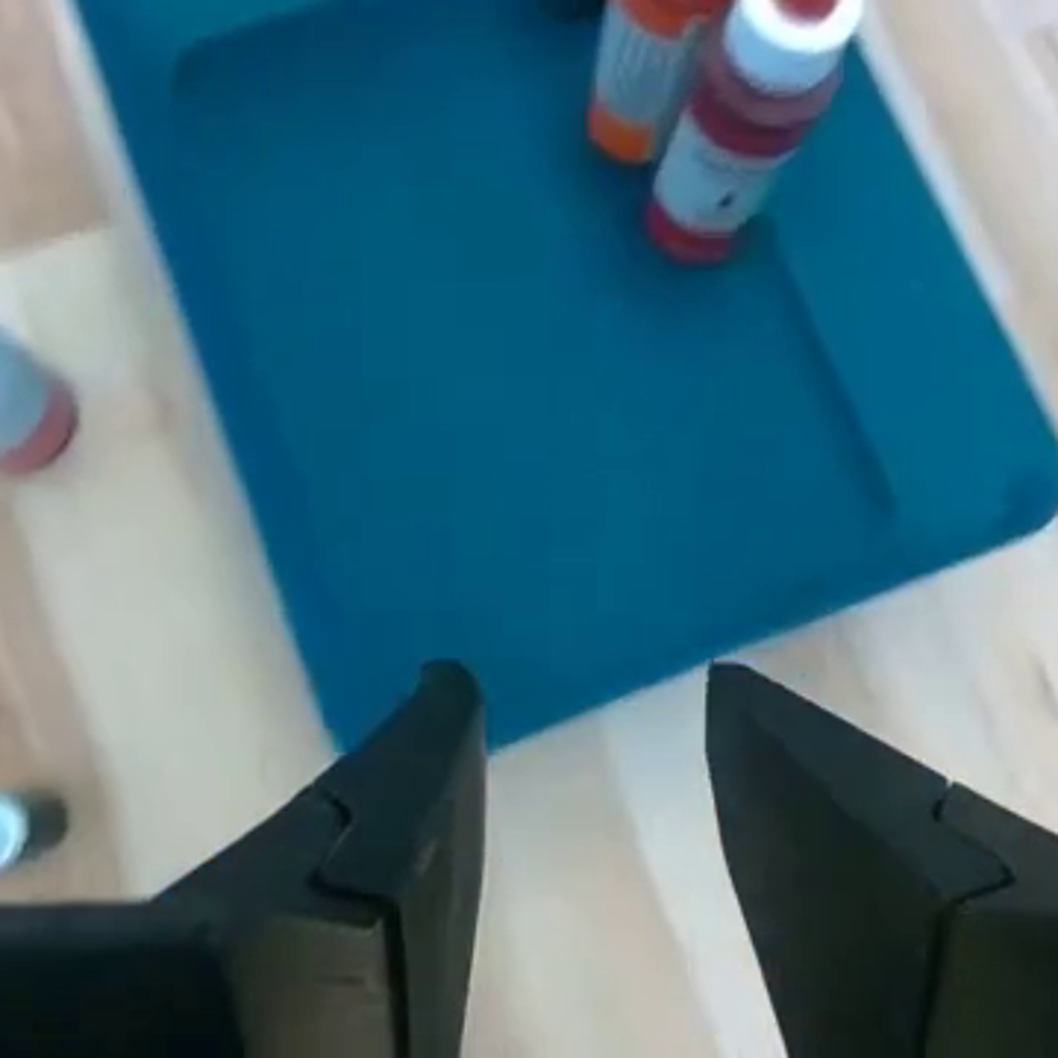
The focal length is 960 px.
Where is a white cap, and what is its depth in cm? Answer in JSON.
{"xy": [786, 45], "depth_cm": 21.0}
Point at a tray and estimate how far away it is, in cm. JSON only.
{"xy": [603, 454], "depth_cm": 29.4}
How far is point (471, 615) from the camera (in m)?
0.284
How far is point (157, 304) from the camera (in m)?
0.297
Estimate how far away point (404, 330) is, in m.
0.299
